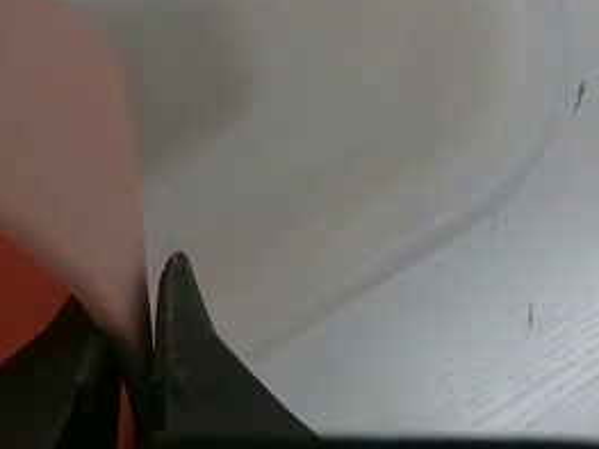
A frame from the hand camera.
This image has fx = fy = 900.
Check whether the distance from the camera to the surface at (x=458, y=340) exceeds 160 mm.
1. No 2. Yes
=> 2. Yes
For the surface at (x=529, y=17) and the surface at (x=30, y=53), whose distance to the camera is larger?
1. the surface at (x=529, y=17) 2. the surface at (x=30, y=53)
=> 1. the surface at (x=529, y=17)
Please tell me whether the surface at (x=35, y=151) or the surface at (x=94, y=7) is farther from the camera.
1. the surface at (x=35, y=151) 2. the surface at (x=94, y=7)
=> 2. the surface at (x=94, y=7)
